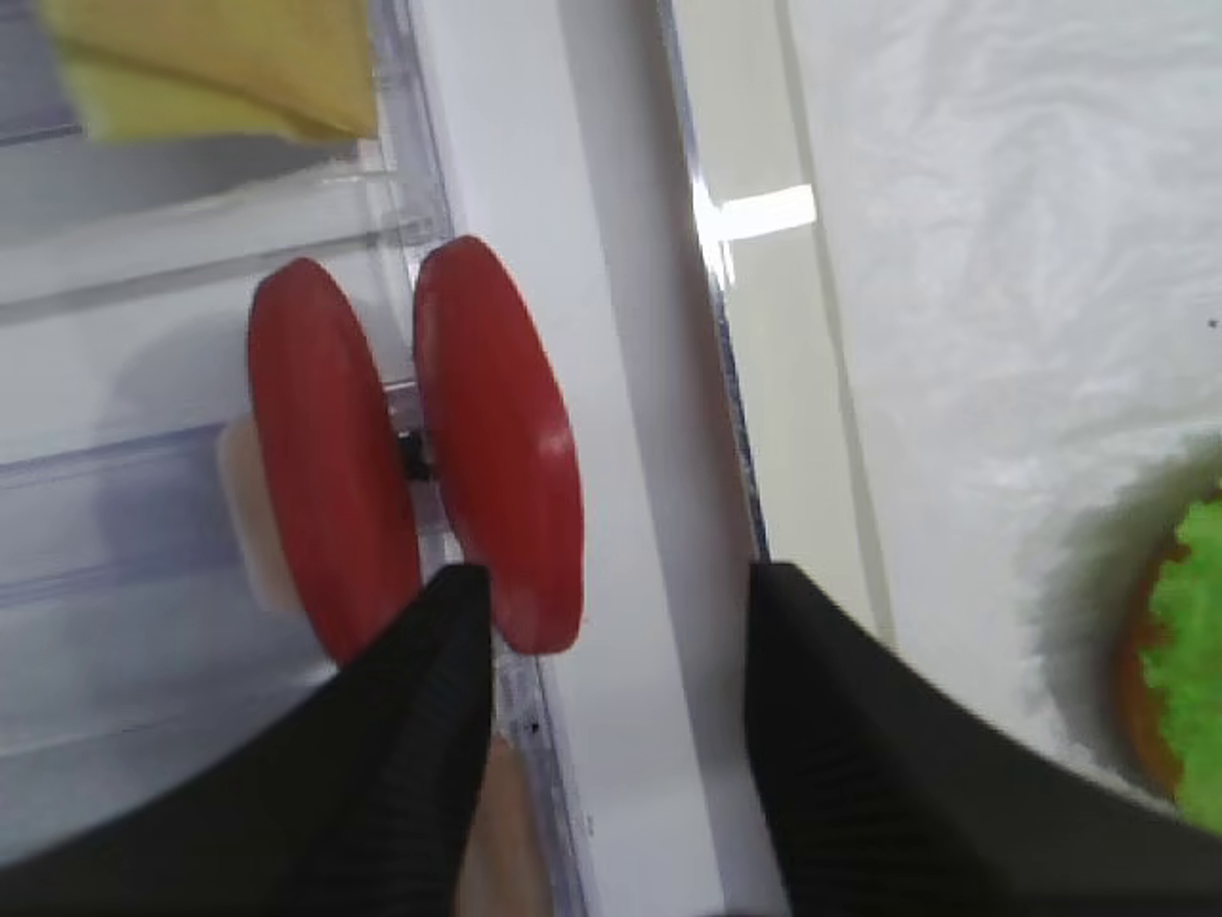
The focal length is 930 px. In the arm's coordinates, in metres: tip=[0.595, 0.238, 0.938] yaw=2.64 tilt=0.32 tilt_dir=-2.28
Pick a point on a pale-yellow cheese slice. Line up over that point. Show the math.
Pale-yellow cheese slice: pixel (212, 65)
Spot straight below the gripper: (599, 555)
Error right in the picture ~ -0.066 m
Error up in the picture ~ 0.087 m
Picture right, in the arm's axes = (cos(yaw), sin(yaw)) = (cos(2.64), sin(2.64)) = (-0.877, 0.481)
Picture up, in the arm's axes = (-sin(yaw), cos(yaw)) = (-0.481, -0.877)
Move = error right * picture right + error up * picture up = -0.066 * (-0.877, 0.481) + 0.087 * (-0.481, -0.877) = (0.016, -0.108) m
Goal = tip + move = (0.595, 0.238) + (0.016, -0.108) = (0.611, 0.130) m
Length of the move = sqrt(0.016**2 + (-0.108)**2) = 0.109 m
Already lined up (within 0.02 m)? 0.109 >= 0.02, so no
